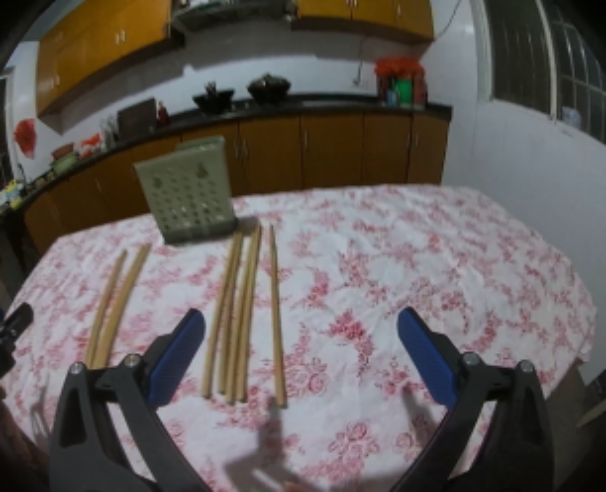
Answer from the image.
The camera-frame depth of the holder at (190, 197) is 0.3 m.
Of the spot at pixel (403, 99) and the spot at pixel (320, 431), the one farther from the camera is the spot at pixel (403, 99).
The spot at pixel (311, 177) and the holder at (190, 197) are 1.3 m apart.
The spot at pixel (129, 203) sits 1.4 m from the camera.
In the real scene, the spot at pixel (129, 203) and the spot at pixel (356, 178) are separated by 1.7 m, point to point.
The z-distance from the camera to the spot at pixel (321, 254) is 0.3 m.
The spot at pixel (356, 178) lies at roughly 1.6 m from the camera.
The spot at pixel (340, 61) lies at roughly 1.5 m from the camera.
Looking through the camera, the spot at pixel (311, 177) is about 1.5 m away.
